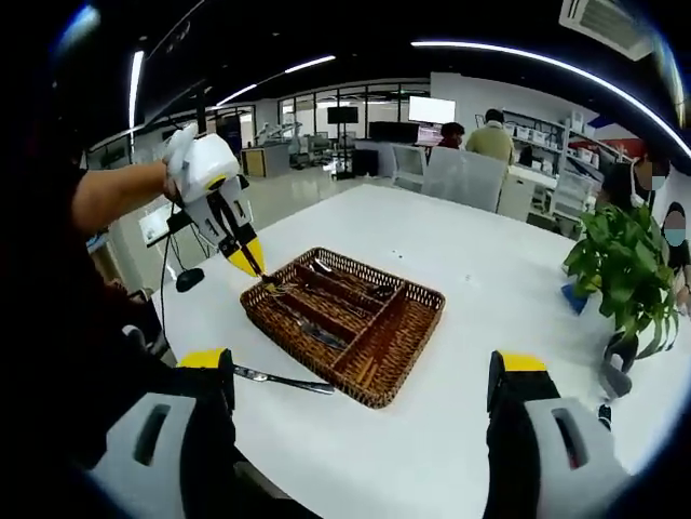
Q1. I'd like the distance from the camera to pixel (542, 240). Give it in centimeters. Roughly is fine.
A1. About 72 cm from the camera.

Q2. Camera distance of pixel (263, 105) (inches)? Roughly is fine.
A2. 210 in from the camera.

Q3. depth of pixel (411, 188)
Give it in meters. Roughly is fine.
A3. Roughly 2.17 m from the viewpoint.

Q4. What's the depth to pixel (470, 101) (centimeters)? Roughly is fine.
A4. 385 cm.

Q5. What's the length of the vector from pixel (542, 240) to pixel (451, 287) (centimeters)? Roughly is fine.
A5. roughly 59 cm

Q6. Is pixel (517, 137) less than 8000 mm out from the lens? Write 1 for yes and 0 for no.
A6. 1

